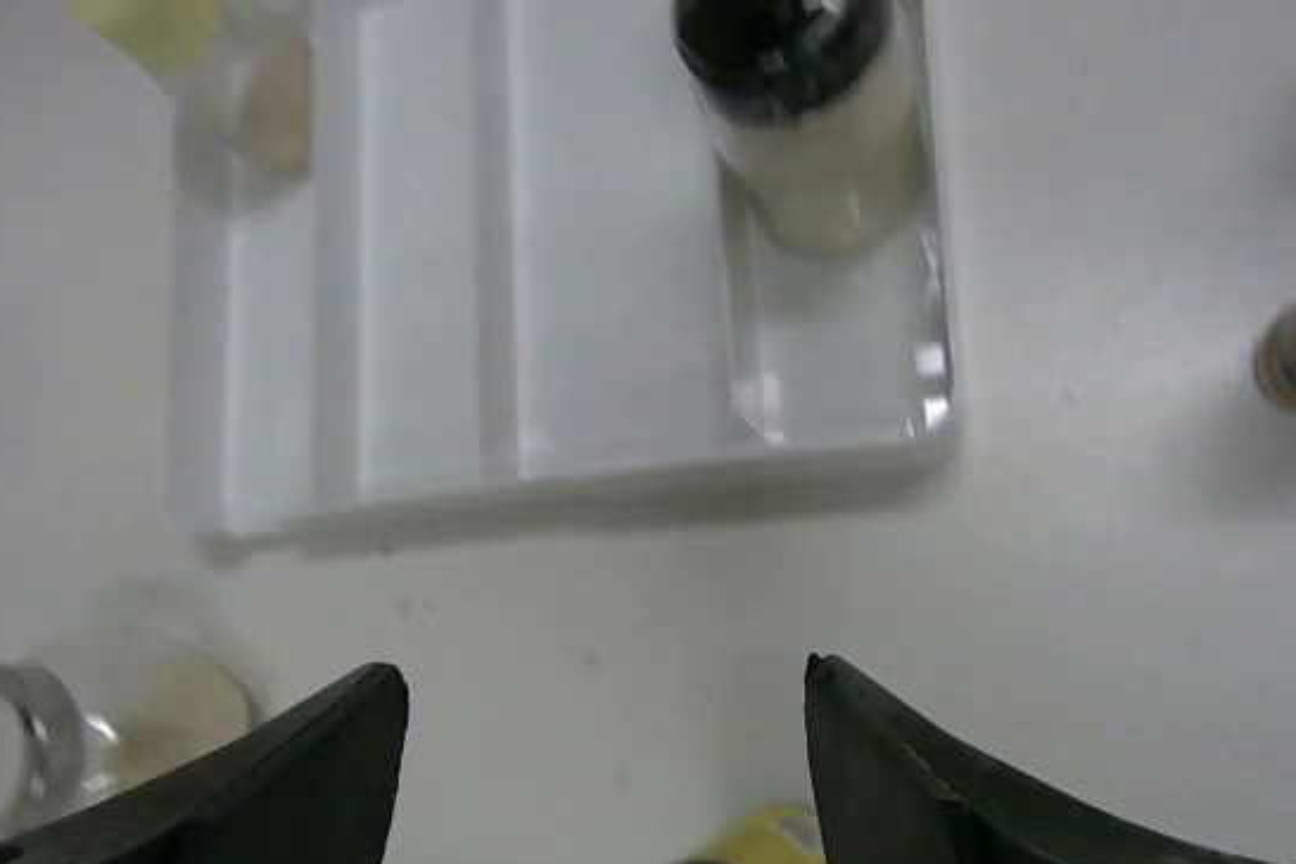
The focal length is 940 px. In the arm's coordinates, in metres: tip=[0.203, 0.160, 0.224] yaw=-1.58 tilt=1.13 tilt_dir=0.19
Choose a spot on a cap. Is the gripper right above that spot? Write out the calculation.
Cap: at (164, 22)
Going straight down, the gripper lands at: (841, 724)
Offset right in the picture: about -0.221 m
Offset up in the picture: about 0.268 m
Picture right, in the arm's axes = (cos(yaw), sin(yaw)) = (cos(-1.58), sin(-1.58)) = (-0.009, -1.000)
Picture up, in the arm's axes = (-sin(yaw), cos(yaw)) = (1.000, -0.009)
Move = offset right * picture right + offset up * picture up = -0.221 * (-0.009, -1.000) + 0.268 * (1.000, -0.009) = (0.270, 0.219) m
New position = tip + move = (0.203, 0.160) + (0.270, 0.219) = (0.473, 0.379) m
Distance to move = sqrt(0.270^2 + 0.219^2) = 0.348 m
Lined up (within 0.02 m)? 0.348 >= 0.02, so no
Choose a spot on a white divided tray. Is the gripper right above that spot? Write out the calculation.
White divided tray: at (518, 290)
Going straight down, the gripper lands at: (841, 724)
Offset right in the picture: about -0.122 m
Offset up in the picture: about 0.182 m
Picture right, in the arm's axes = (cos(yaw), sin(yaw)) = (cos(-1.58), sin(-1.58)) = (-0.009, -1.000)
Picture up, in the arm's axes = (-sin(yaw), cos(yaw)) = (1.000, -0.009)
Move = offset right * picture right + offset up * picture up = -0.122 * (-0.009, -1.000) + 0.182 * (1.000, -0.009) = (0.183, 0.120) m
New position = tip + move = (0.203, 0.160) + (0.183, 0.120) = (0.386, 0.280) m
Distance to move = sqrt(0.183^2 + 0.120^2) = 0.219 m
Lined up (within 0.02 m)? 0.219 >= 0.02, so no
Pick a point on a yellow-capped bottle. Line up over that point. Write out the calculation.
Yellow-capped bottle: at (229, 53)
Going straight down, the gripper lands at: (841, 724)
Offset right in the picture: about -0.217 m
Offset up in the picture: about 0.273 m
Picture right, in the arm's axes = (cos(yaw), sin(yaw)) = (cos(-1.58), sin(-1.58)) = (-0.009, -1.000)
Picture up, in the arm's axes = (-sin(yaw), cos(yaw)) = (1.000, -0.009)
Move = offset right * picture right + offset up * picture up = -0.217 * (-0.009, -1.000) + 0.273 * (1.000, -0.009) = (0.275, 0.215) m
New position = tip + move = (0.203, 0.160) + (0.275, 0.215) = (0.478, 0.375) m
Distance to move = sqrt(0.275^2 + 0.215^2) = 0.349 m
Lined up to begin with (within 0.02 m)? 0.349 >= 0.02, so no
